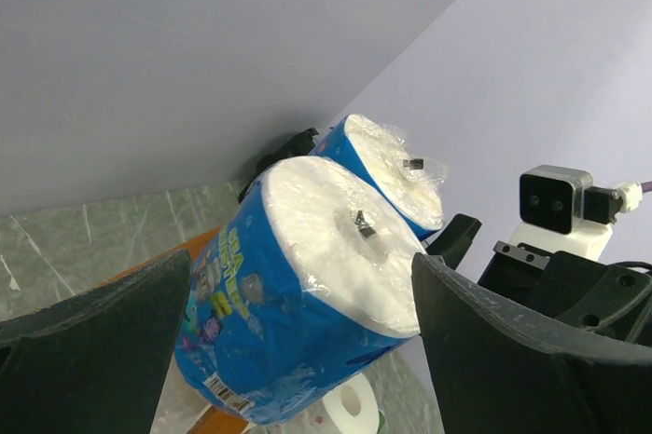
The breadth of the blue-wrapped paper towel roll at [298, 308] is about 9.0 centimeters.
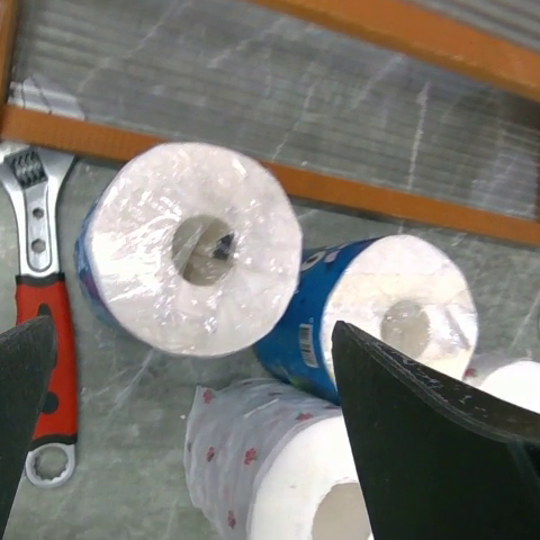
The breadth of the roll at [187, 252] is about 10.8 centimeters.
